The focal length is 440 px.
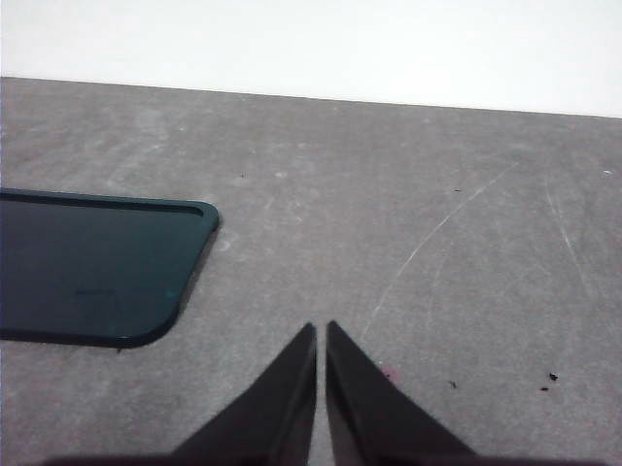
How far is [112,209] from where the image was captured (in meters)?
0.383

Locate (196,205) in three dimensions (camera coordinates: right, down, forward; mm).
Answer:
(-108, -23, 389)

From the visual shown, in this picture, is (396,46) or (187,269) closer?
(187,269)

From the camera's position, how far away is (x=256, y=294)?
1.007 ft

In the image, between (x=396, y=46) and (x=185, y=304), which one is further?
(x=396, y=46)

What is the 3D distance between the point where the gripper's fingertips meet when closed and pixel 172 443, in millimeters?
138

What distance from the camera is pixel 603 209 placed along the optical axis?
1.451 ft

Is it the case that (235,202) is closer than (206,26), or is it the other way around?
(235,202)

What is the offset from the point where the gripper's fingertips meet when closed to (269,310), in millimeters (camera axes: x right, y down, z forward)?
(-34, 23, 172)

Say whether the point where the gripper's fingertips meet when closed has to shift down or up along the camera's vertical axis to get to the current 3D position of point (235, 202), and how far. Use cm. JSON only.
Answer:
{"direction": "up", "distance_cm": 5.7}

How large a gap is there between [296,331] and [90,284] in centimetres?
14.5

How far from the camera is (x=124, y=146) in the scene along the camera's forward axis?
50.1 cm

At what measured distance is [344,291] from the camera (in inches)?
12.38

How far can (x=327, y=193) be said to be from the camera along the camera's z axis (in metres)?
0.436

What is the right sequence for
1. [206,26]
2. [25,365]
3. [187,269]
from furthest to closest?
[206,26] > [187,269] > [25,365]

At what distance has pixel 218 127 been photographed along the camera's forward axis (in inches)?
22.22

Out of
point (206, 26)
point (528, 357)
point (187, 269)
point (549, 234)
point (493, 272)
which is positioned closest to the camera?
point (528, 357)

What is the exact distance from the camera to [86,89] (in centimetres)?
65.6

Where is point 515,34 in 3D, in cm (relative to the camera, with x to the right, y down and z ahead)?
(27.8, -27.9, 62.2)

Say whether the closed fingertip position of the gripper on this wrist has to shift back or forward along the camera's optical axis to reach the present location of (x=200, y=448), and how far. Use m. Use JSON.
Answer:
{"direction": "back", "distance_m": 0.055}

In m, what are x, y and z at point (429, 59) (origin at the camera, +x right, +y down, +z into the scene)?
(0.162, -0.253, 0.645)

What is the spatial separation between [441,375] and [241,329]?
12.5cm

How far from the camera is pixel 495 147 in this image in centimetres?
56.7

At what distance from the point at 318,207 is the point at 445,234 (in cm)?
11.8

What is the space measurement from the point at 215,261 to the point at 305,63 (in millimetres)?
425

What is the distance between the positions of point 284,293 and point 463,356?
0.408 ft

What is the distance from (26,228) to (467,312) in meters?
0.345
